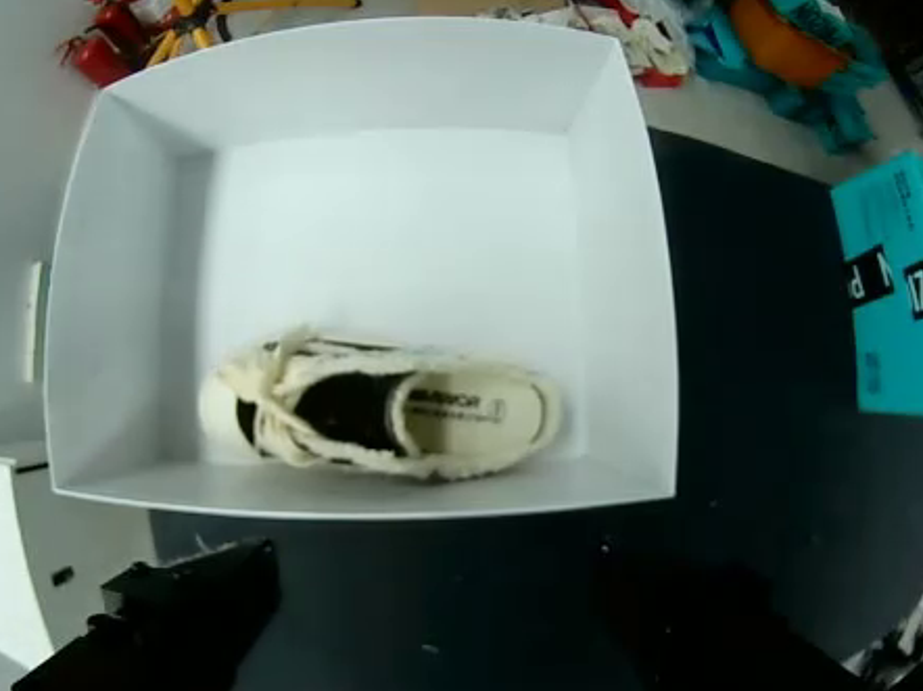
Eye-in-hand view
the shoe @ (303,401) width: 75 mm
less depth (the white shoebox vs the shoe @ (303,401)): The shoe
